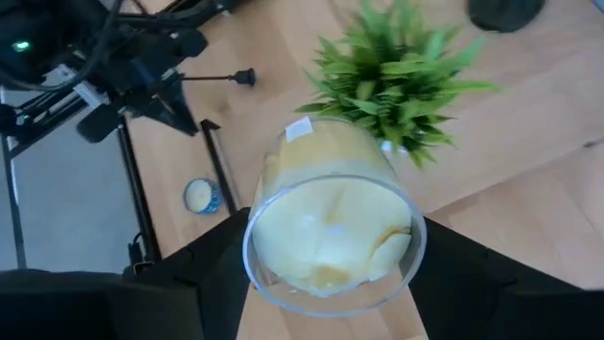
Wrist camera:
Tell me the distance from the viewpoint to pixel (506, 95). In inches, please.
Close to 11.7 in.
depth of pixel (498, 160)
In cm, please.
It's about 29.2 cm away.
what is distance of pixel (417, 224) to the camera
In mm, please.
The camera is 87 mm from pixel (417, 224).
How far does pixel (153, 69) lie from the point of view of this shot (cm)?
Somewhere near 33.2 cm.
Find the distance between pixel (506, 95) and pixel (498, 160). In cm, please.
6.4 cm
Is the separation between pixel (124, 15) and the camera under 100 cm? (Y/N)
Y
